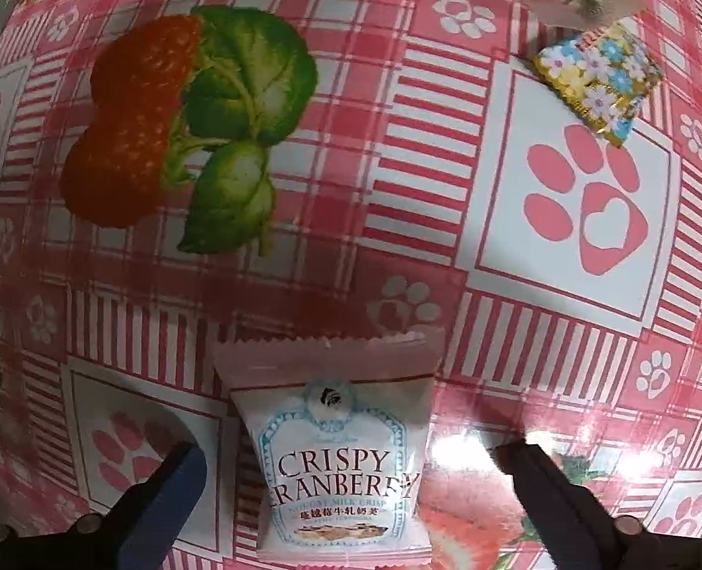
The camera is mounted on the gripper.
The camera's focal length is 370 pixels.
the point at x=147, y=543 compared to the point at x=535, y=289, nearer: The point at x=147, y=543
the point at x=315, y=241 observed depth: 82 millimetres
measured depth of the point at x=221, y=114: 79 millimetres
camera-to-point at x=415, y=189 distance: 79 millimetres
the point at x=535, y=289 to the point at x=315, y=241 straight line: 51 millimetres
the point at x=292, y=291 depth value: 84 millimetres
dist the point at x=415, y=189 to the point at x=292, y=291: 35 millimetres
